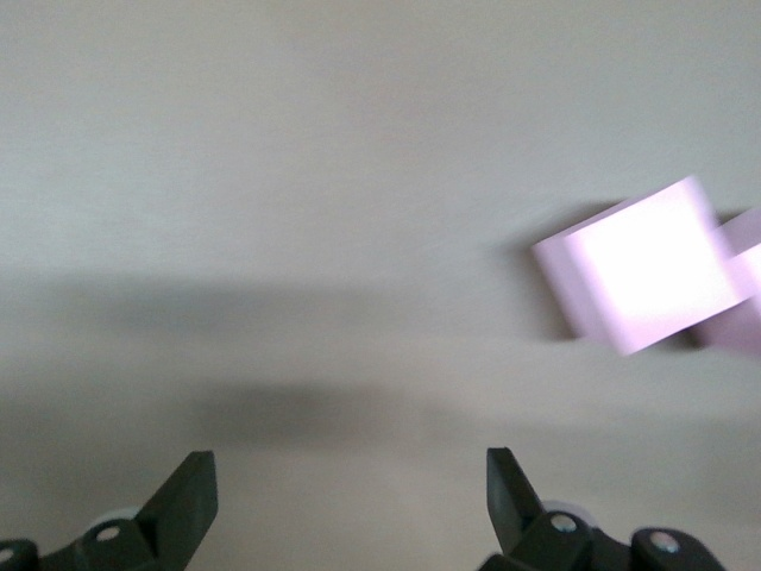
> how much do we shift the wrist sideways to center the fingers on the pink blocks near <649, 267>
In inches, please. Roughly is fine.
Right: 5 in.
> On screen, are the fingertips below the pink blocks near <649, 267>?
Yes.
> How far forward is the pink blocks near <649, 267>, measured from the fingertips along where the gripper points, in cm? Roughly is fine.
Approx. 5 cm.
